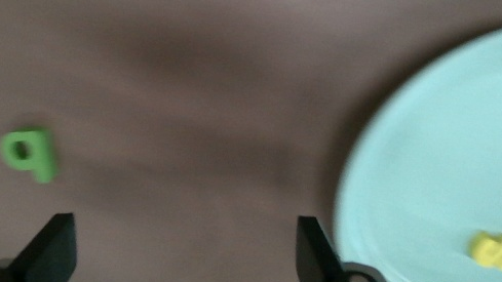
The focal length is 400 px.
80 mm forward along the gripper axis — would that still leave it short of the blue plate at (445, 164)? Answer yes or no. no
How far left or right of the fingertips is the blue plate at (445, 164) in mm? Best guess: 137 mm right.
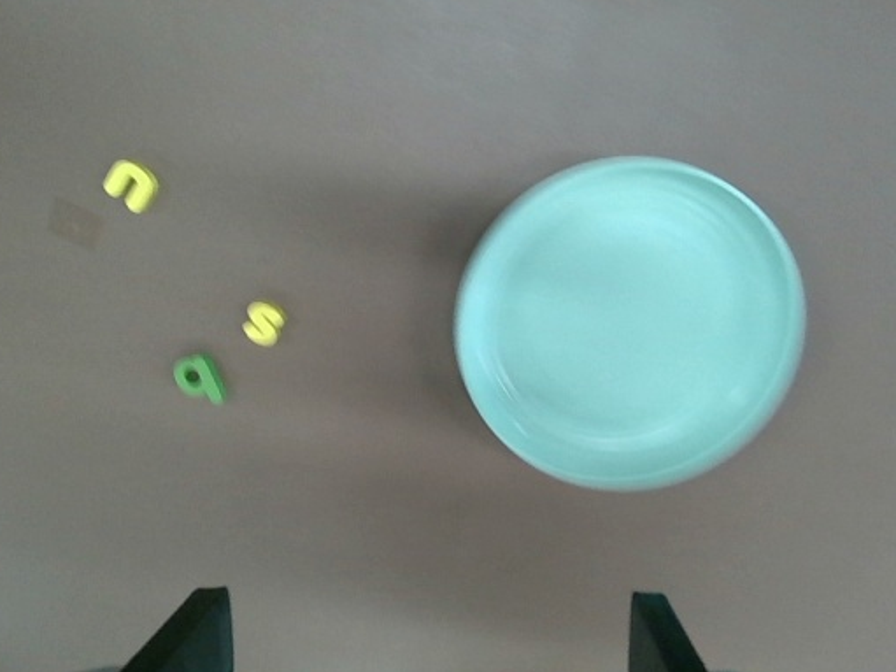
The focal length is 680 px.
500 mm forward along the gripper axis — would that still leave it short of the blue plate at (632, 306)? Answer yes or no. no
How far left or right of the fingertips is the blue plate at (632, 306) in mm? Best guess: 103 mm right.
